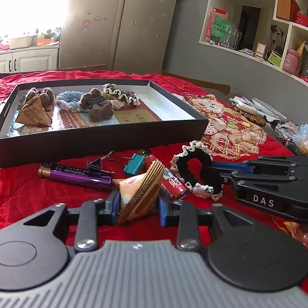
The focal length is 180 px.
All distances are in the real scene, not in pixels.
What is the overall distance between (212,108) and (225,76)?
77.5 centimetres

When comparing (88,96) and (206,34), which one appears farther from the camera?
(206,34)

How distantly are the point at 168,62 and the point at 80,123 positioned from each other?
1523 mm

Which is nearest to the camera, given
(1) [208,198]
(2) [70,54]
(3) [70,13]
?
(1) [208,198]

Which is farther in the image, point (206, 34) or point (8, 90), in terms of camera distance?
point (206, 34)

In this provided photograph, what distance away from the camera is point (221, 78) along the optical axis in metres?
1.088

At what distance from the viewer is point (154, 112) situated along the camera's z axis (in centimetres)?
34.8

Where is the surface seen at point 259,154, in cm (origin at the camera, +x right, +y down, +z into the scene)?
(22.6, 0.2, 32.7)

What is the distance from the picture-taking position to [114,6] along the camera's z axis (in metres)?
0.970

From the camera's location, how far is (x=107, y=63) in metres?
1.256

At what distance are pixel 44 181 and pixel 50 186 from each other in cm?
1.1

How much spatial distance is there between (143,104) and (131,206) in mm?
279

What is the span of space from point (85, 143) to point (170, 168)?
10.7cm

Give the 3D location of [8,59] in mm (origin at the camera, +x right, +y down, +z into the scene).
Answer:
(-1303, -870, 1013)

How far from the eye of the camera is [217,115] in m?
0.443

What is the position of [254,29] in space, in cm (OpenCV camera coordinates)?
(152.6, -177.5, 177.0)

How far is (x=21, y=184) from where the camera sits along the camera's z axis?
14.5cm

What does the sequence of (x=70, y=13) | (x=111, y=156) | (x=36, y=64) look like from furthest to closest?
(x=36, y=64) → (x=70, y=13) → (x=111, y=156)

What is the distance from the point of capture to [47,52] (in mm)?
1201

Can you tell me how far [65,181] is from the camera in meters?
0.165

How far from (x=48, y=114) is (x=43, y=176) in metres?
0.145

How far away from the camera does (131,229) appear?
0.476ft
